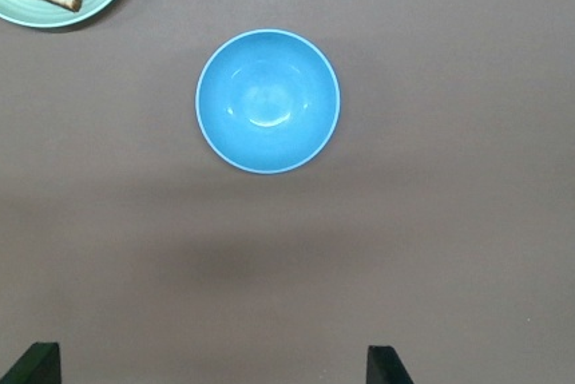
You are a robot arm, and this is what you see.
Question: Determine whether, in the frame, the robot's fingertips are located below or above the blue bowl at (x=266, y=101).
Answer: below

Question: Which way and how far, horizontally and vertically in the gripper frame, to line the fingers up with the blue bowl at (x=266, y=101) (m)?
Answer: right: 0.028, up: 0.091

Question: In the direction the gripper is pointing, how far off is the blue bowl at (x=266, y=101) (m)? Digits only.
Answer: 0.370

